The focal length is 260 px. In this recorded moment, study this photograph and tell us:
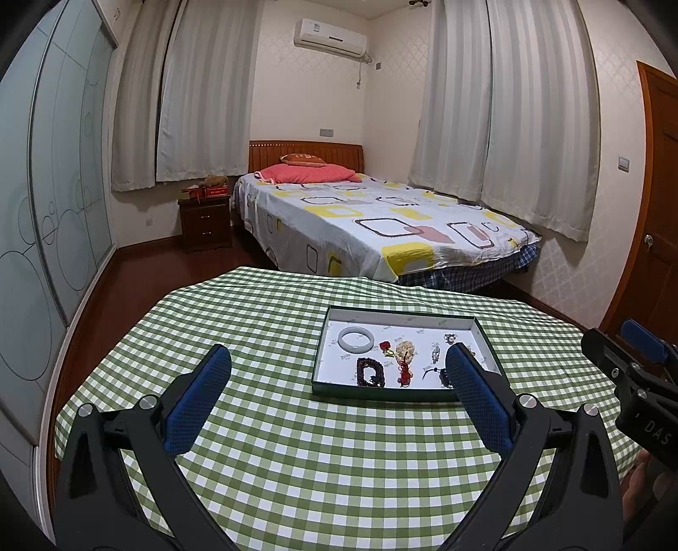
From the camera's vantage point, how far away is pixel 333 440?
302mm

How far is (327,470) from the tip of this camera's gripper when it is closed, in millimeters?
247

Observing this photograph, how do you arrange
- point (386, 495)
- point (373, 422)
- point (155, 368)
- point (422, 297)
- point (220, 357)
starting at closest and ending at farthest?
point (220, 357) → point (386, 495) → point (373, 422) → point (155, 368) → point (422, 297)

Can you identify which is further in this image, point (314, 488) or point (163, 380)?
point (163, 380)

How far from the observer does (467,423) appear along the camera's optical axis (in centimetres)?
31.9

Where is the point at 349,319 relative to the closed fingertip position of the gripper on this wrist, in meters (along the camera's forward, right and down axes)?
(0.416, 0.021, 0.062)

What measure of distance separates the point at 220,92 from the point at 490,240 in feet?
8.04

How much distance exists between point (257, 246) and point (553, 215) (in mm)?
2348

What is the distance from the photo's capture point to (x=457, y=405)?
353mm

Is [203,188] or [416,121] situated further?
[416,121]

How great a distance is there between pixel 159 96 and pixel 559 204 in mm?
3225

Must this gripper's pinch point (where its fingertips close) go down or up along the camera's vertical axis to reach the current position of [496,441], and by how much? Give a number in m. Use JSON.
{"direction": "down", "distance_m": 0.021}

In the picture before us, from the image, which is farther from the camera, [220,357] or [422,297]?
[422,297]

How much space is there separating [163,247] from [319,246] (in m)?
1.93

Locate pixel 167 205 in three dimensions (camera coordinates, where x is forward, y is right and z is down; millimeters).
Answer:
(2027, -1629, -643)

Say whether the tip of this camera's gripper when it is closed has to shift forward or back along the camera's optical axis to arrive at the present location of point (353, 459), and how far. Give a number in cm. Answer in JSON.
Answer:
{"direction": "forward", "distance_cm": 14.5}

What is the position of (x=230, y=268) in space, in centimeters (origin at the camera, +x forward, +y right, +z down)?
(181.5, -80.4, -3.6)

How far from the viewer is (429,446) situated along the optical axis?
290mm

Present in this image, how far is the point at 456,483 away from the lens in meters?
0.23

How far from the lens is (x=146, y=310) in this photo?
1269 mm

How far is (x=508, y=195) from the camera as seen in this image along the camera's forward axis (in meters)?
1.52

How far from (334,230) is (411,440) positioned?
2.474 feet

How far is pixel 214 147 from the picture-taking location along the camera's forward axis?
2.00m

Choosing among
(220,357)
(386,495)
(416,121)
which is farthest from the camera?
(416,121)

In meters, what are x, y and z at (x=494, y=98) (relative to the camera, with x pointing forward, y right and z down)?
(1.369, 1.157, -1.314)

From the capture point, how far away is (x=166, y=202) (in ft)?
6.59

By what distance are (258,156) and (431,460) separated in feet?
8.60
